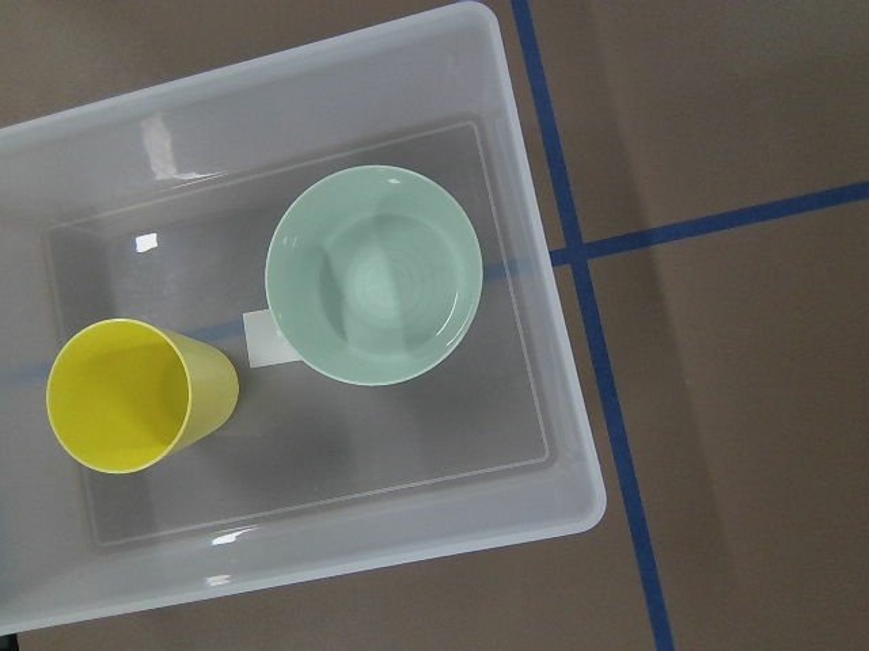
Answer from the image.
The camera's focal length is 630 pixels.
Straight-line distance, the yellow cup at (x=137, y=389) to the mint-green bowl at (x=375, y=261): 159 millimetres.
Measured across, the mint-green bowl comes to 121 millimetres.
In this image, the depth of the yellow cup is roughly 370 millimetres.
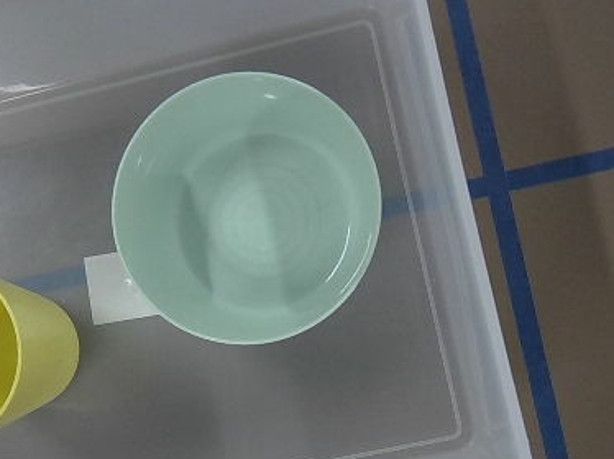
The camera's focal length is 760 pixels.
In this image, the depth of the mint-green bowl is roughly 378 millimetres.
